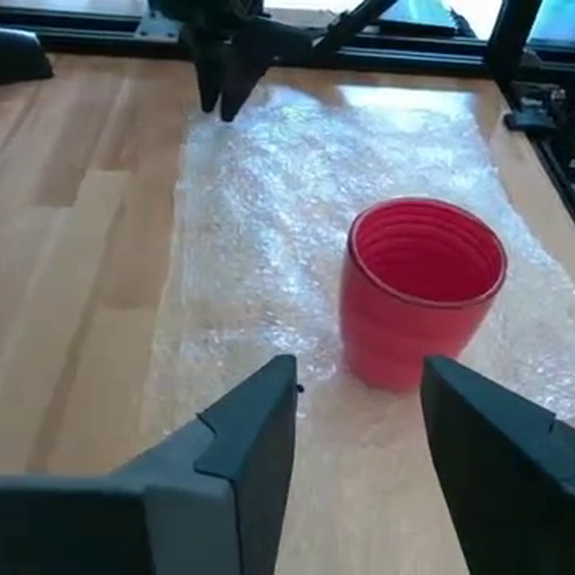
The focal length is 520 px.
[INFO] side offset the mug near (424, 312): Right by 4.7 centimeters.
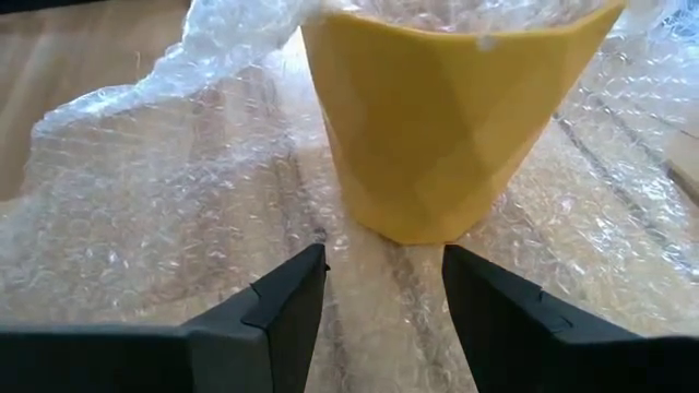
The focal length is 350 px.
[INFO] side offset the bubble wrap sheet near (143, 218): Left by 10.9 centimeters.
